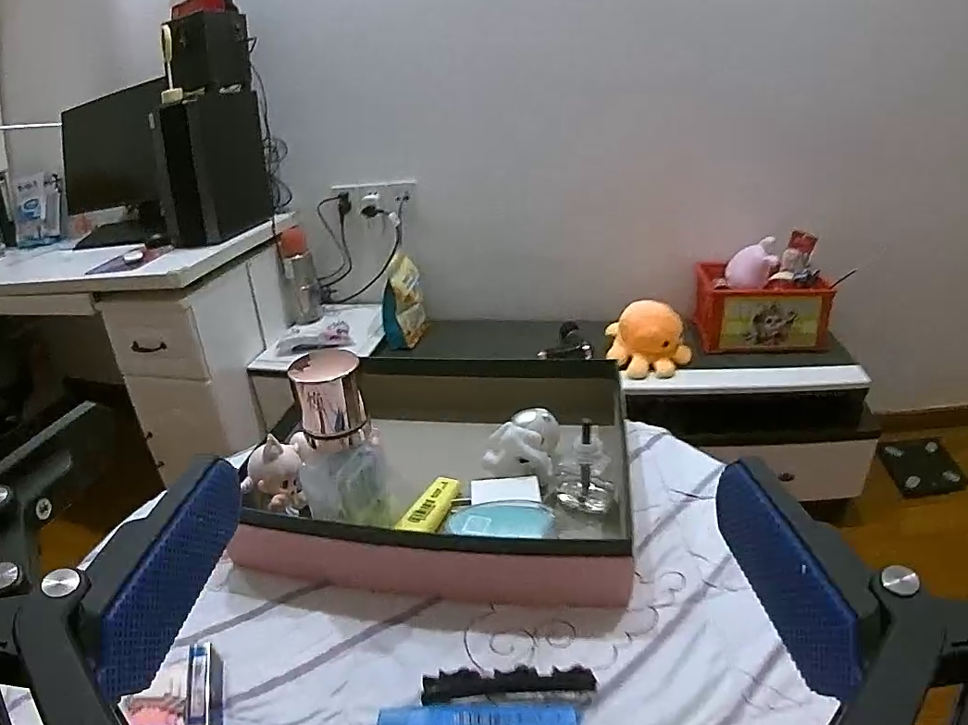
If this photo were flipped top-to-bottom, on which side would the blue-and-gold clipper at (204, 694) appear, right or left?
Left.
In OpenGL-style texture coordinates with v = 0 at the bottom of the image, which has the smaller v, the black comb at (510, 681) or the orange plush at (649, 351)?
The black comb.
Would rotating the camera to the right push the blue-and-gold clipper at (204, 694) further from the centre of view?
Yes.
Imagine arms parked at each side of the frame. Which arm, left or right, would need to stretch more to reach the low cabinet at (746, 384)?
Left.
